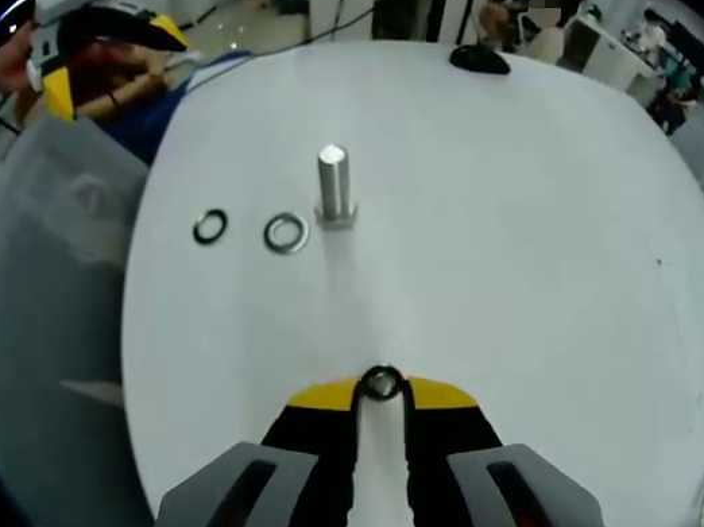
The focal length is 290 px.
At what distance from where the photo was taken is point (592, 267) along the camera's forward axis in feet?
0.661

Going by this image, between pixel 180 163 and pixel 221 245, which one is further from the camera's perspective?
pixel 180 163

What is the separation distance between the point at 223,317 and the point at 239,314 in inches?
0.52

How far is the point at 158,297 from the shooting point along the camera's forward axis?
195 mm

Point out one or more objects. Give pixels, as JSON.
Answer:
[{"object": "small washer", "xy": [383, 374]}]

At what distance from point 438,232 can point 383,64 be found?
0.293 m

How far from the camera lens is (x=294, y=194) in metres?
0.234

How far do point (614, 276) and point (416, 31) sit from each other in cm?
225.6

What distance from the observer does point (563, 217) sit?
225mm

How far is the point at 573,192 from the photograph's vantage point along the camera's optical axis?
241 mm

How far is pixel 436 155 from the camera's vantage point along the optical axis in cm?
25.4

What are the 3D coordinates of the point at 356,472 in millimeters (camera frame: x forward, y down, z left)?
(145, 132, 0)

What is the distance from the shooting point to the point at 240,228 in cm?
22.1

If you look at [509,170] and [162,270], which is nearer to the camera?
[162,270]

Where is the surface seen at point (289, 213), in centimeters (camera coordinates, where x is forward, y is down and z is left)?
(22.6, -4.0, 5.1)

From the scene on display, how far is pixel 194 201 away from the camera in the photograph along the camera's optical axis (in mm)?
235

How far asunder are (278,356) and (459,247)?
0.509 feet

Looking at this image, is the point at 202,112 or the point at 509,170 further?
the point at 202,112
